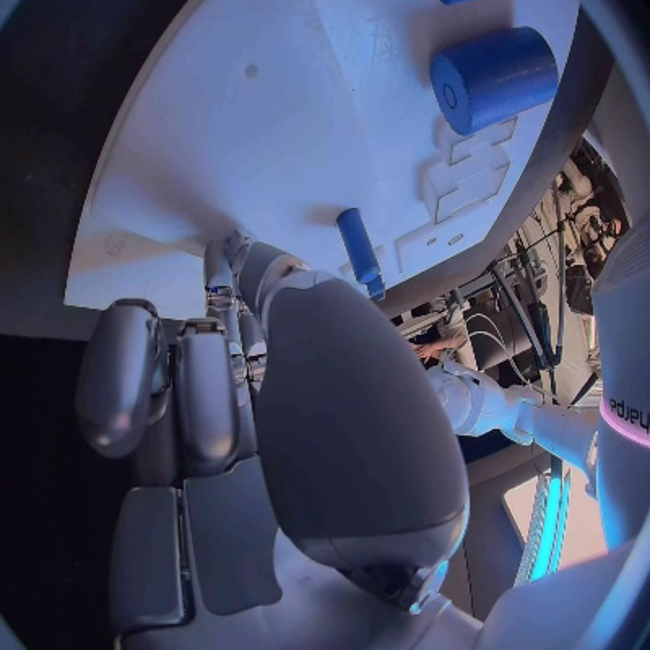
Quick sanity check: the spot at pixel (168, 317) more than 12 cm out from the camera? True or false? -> true
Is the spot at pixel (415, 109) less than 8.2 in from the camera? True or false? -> true
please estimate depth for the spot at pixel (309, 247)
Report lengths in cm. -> about 17.3 cm
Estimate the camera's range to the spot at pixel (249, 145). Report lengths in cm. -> about 8.0 cm
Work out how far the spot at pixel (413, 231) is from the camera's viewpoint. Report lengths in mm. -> about 215 mm
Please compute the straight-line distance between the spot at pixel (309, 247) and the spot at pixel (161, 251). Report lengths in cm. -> about 11.2 cm
